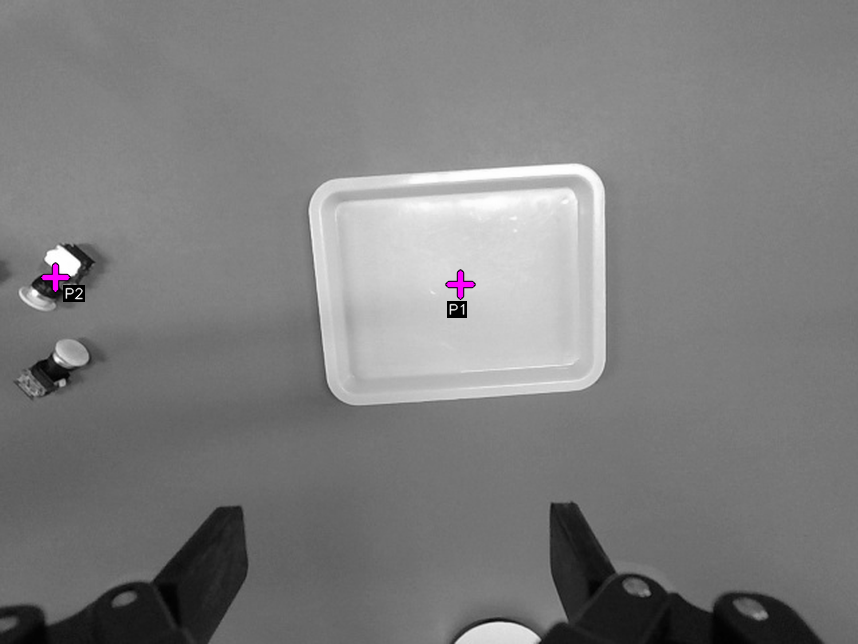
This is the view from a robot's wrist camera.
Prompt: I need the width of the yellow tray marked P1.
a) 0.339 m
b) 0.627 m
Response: a

